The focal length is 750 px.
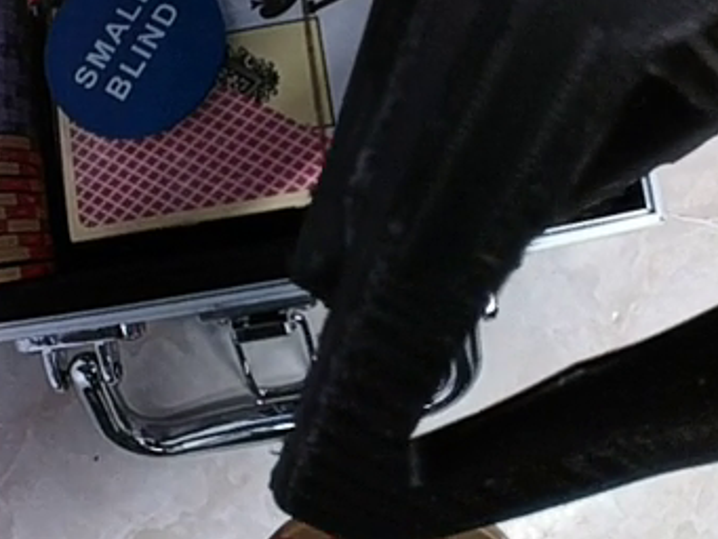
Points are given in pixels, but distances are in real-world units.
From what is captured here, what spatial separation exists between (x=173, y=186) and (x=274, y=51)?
1.66 inches

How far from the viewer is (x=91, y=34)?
177mm

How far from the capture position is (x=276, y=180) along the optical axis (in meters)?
0.18

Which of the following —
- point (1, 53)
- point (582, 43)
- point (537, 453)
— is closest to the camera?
point (582, 43)

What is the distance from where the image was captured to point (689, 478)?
8.02 inches

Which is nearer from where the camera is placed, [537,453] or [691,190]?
[537,453]

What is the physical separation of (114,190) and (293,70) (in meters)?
0.05

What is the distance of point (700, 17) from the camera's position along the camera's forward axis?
0.04 metres

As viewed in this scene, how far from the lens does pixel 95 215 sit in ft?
0.59

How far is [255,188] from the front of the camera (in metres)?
0.18

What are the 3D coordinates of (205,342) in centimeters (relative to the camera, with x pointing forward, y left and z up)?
(20.5, 4.3, -2.0)

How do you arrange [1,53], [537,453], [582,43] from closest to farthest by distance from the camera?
[582,43] → [537,453] → [1,53]

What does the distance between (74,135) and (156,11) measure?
0.04m

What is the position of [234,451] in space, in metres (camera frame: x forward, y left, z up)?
(0.205, 0.035, -0.052)

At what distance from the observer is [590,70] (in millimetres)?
47

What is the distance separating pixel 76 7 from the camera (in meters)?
0.18

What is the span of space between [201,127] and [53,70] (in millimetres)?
43

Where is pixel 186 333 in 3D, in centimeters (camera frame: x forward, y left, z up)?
(20.5, 4.8, -1.8)

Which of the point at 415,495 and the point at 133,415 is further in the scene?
the point at 133,415

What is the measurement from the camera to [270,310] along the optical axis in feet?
0.57

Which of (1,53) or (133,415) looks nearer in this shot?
(1,53)

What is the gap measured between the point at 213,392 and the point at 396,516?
13.4 cm
